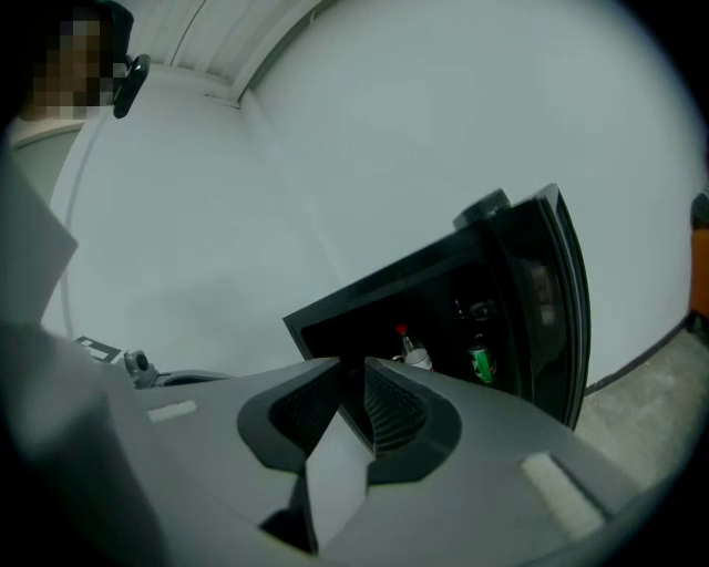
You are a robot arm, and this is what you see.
Input: Work out how far the spot at [403, 168] is from the camera's viewpoint. Measure in cm. Answer in JSON.
Output: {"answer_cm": 49.4}
Input: In this picture, how far from the camera is the spot at [275, 196]? Measure in cm. Answer in JSON.
Output: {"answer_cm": 78.1}
Input: How far is the spot at [287, 289] away from the spot at [275, 196]? Measure in cm. Answer in JSON.
Output: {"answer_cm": 51.8}
Input: Of the spot at [327, 309] and the spot at [397, 171], which has the smaller depth? Answer in JSON.
Output: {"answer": "spot at [327, 309]"}
Input: How much is the distance from the spot at [403, 168] to the spot at [327, 309]? Measure in cm. Answer in JSON.
Output: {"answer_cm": 52.7}
Input: Between the spot at [264, 342] and the spot at [247, 228], how much farther out is the latter? Measure in cm. Answer in JSON.
Output: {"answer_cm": 10.5}
Input: Need depth of the spot at [287, 289] from the camera. Measure in cm. Answer in JSON.
Output: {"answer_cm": 65.3}
